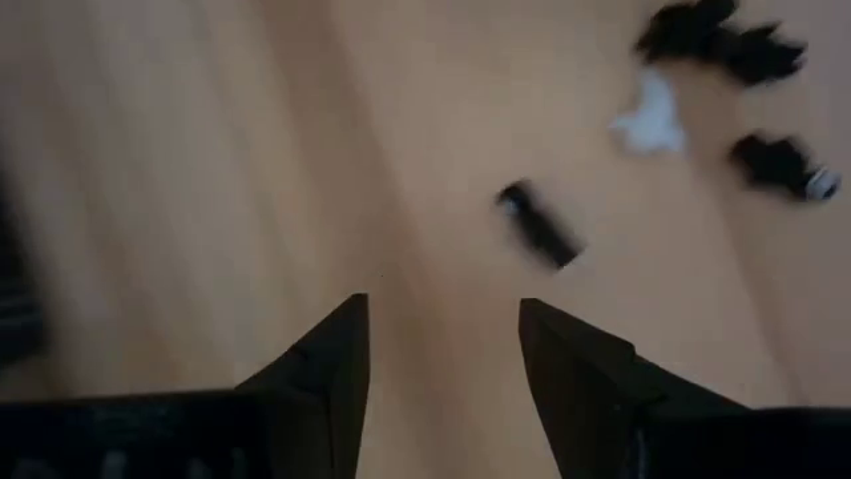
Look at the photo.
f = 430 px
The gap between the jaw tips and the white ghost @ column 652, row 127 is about 0.107 m.
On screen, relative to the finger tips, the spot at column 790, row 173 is higher.
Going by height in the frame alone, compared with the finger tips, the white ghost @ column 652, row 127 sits higher.
